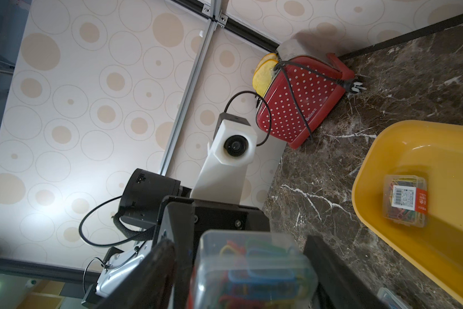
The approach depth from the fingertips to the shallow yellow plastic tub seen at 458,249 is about 9.5 cm.
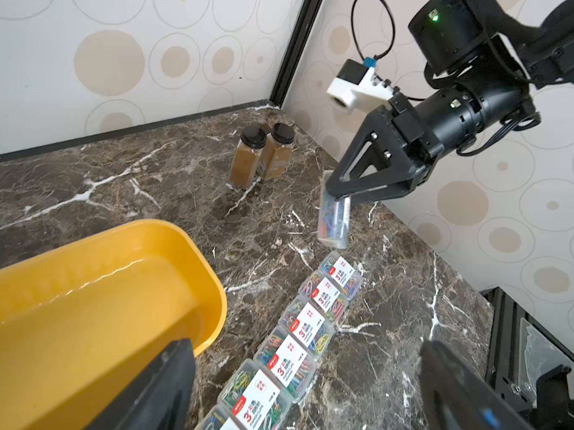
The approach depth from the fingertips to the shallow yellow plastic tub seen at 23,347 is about 12.2 cm.
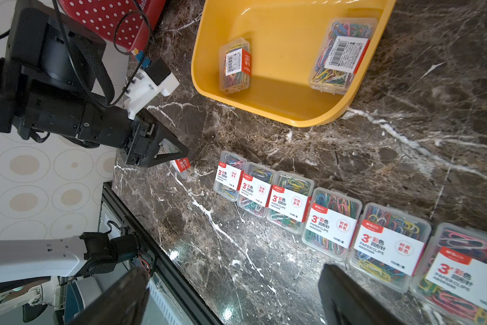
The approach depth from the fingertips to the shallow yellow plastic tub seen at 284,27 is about 26.6 cm.
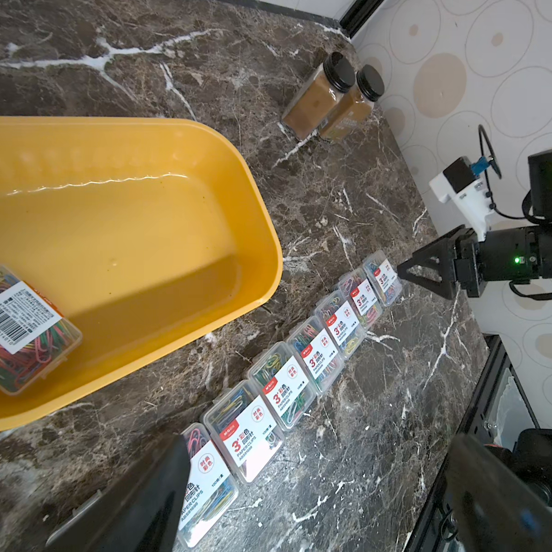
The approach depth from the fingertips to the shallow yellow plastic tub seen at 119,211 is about 20.3 cm.
